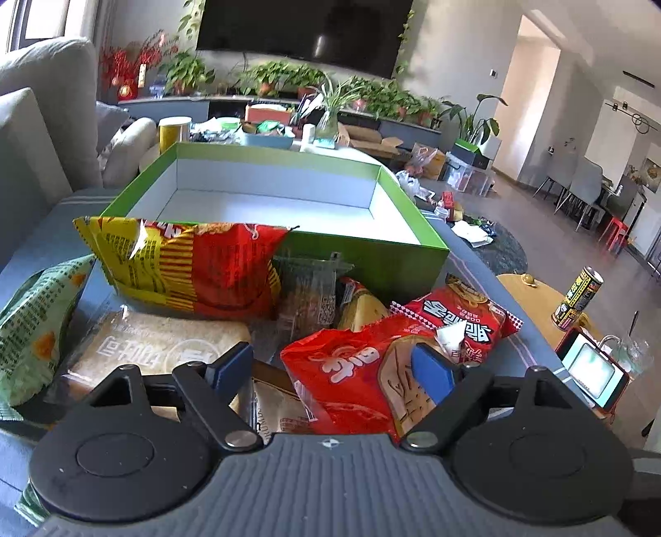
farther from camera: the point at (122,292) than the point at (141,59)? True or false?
False.
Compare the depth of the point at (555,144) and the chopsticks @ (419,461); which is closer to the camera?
I can't tell, because I don't see any chopsticks.
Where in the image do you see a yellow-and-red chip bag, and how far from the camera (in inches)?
(190,269), 6 inches
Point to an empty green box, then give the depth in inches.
(372,264), 8 inches
